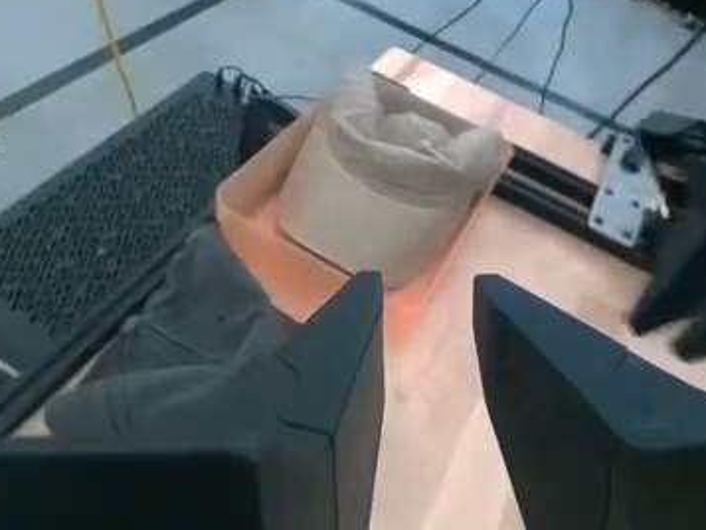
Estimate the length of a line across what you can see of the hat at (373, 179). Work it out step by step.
Real size ≈ 15.9 cm
Opposite edges: (303, 147), (463, 220)
Apparent size = √((463 − 303)² + (220 − 147)²) = 176 px
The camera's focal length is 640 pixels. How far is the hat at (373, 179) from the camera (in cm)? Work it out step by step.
Distance from the camera = focal length × real size ÷ apparent size = 640 × 15.9 ÷ 176 = 57.8 cm
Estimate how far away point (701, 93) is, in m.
2.66
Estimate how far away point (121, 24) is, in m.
2.28
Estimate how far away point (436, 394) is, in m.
0.49
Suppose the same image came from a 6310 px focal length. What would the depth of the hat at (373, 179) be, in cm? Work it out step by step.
Distance from the camera = focal length × real size ÷ apparent size = 6310 × 15.9 ÷ 176 = 570.1 cm
